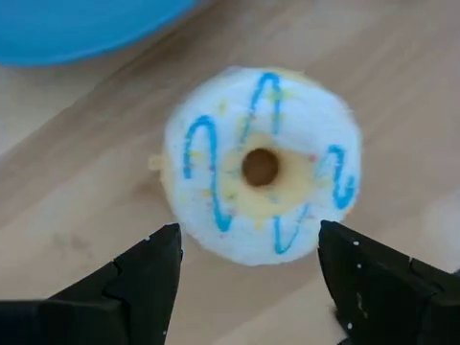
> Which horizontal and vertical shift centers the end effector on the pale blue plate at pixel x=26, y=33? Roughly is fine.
88 millimetres to the left / 67 millimetres up.
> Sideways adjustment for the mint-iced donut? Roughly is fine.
8 millimetres to the right.
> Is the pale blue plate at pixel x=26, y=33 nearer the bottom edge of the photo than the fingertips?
No.
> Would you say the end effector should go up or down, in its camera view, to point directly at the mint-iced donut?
Up.
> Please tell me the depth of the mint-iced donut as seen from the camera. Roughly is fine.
129 millimetres.
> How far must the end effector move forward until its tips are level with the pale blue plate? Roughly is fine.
38 millimetres.
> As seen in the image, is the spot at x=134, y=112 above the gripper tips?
Yes.
